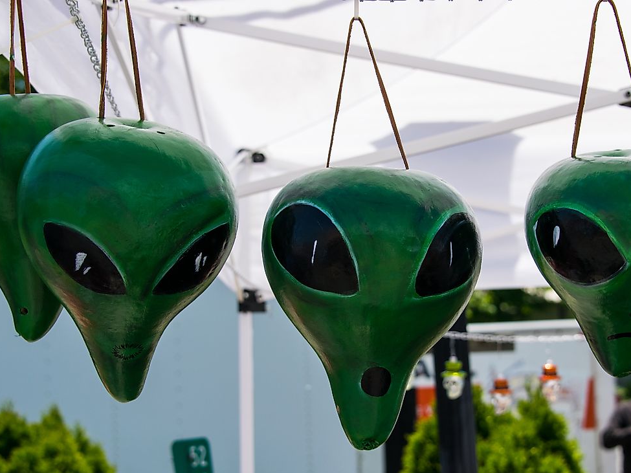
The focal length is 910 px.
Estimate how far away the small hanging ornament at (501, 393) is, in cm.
473.8
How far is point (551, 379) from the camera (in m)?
4.61
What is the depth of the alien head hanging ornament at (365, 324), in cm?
95.3
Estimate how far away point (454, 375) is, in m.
3.98
